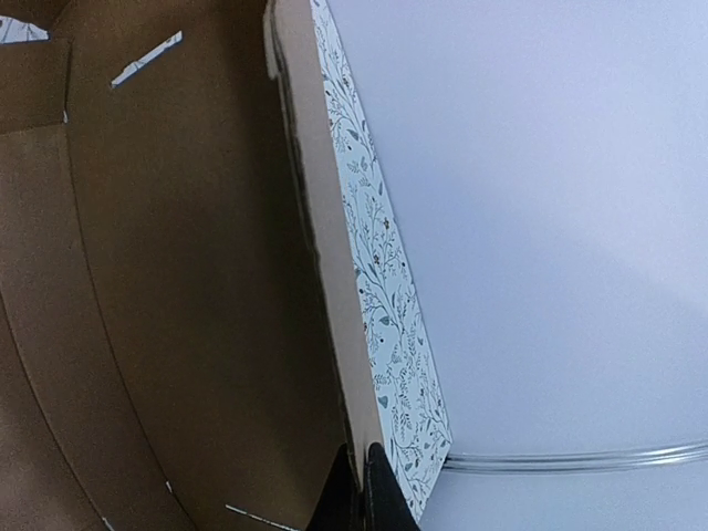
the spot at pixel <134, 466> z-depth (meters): 0.22
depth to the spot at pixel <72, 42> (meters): 0.16
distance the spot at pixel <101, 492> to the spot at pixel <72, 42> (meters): 0.31
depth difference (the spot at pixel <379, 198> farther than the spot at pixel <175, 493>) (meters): 0.36
